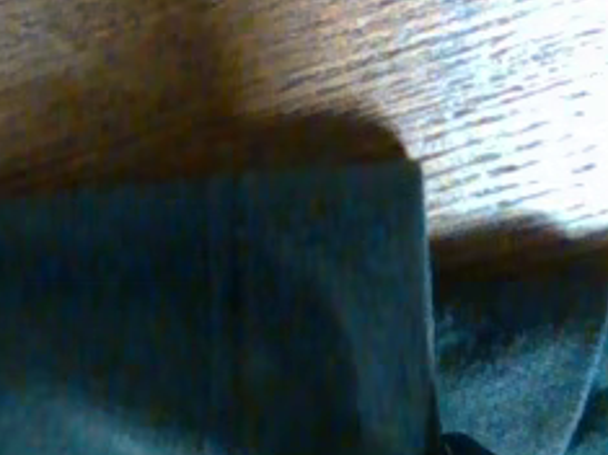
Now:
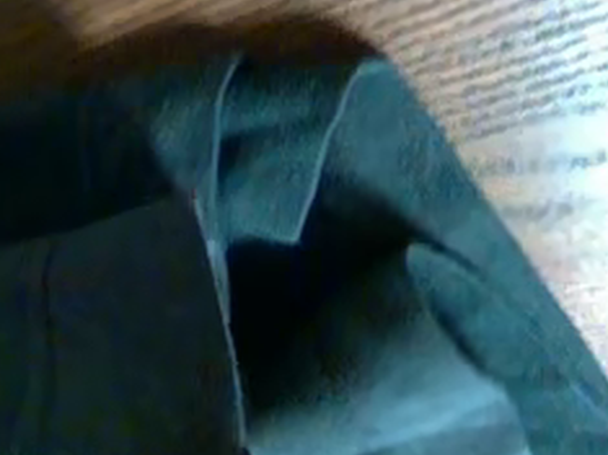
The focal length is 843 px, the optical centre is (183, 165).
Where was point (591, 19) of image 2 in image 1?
out of view
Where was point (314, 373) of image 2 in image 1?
out of view
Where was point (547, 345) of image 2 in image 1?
out of view
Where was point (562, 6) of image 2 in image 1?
out of view
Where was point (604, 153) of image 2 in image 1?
out of view
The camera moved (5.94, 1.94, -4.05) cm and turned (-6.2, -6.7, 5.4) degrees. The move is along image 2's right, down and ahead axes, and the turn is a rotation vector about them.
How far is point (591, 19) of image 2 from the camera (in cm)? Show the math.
Same point in image 1: out of view, so can't triangulate
Estimated depth ~ 12.8 cm
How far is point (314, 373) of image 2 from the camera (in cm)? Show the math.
Same point in image 1: out of view, so can't triangulate
Estimated depth ~ 15.3 cm
